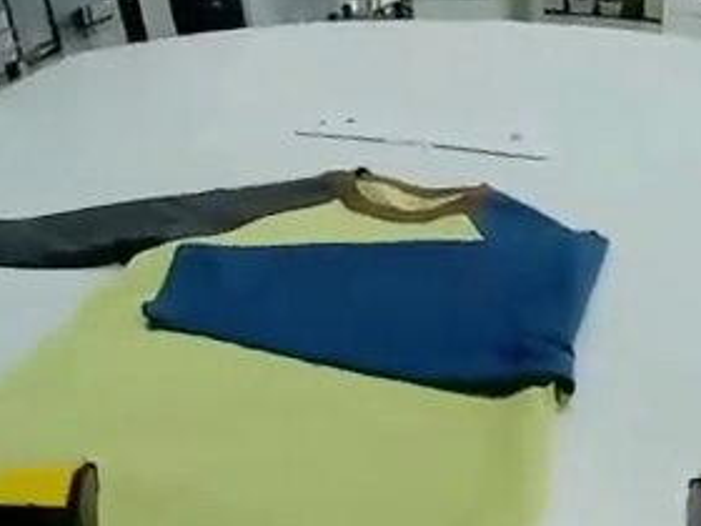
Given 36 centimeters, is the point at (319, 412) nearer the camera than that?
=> yes
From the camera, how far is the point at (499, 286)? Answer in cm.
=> 32.9
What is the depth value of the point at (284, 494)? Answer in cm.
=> 24.2
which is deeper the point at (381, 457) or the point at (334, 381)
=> point at (334, 381)
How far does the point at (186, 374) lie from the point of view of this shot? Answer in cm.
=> 32.0
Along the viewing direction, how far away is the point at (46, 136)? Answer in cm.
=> 83.3
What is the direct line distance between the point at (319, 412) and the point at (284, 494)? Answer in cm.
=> 5.4
